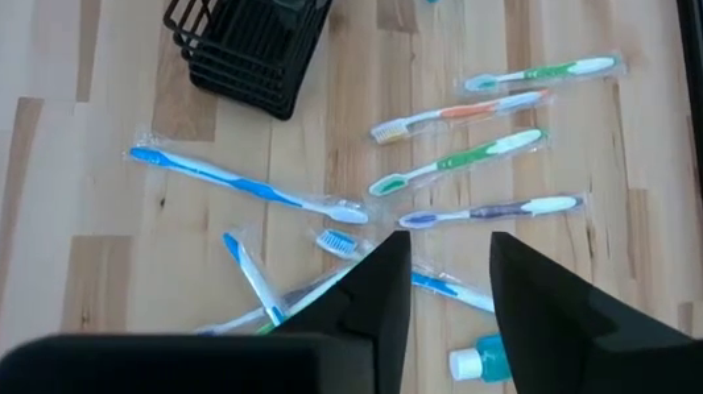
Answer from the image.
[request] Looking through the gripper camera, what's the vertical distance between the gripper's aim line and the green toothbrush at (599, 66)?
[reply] Up 0.6 centimetres.
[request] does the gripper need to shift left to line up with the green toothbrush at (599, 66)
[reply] No.
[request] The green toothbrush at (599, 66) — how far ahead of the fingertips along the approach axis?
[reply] 36.2 centimetres.
